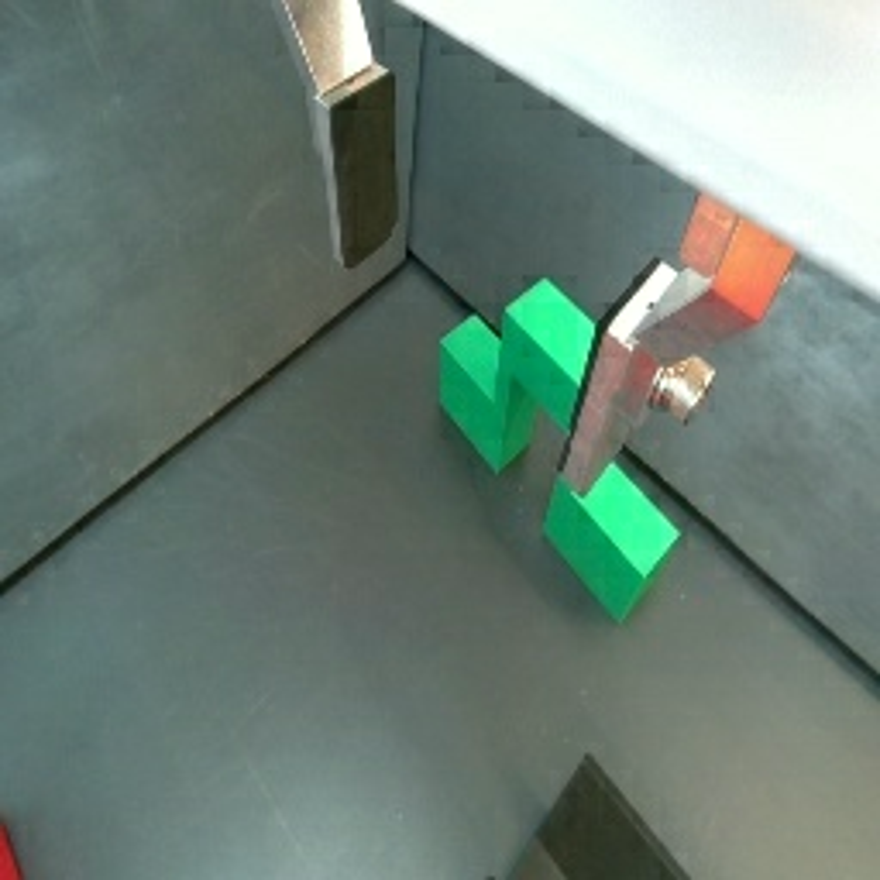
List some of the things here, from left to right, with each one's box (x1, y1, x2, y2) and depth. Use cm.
- green block: [440, 316, 536, 474], 32.7 cm
- green block: [502, 282, 595, 430], 26.6 cm
- green block: [543, 464, 681, 622], 28.0 cm

